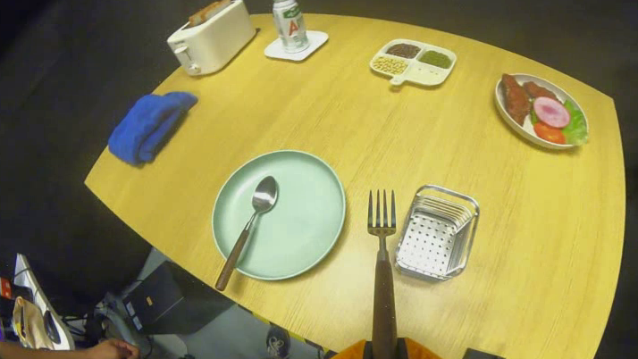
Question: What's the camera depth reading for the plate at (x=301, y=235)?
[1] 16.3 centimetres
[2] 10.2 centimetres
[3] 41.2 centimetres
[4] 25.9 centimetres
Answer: 3

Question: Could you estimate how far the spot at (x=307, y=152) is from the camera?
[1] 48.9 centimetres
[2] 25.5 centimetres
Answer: 1

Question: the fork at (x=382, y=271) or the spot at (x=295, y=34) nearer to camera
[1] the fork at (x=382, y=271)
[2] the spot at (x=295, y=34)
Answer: 1

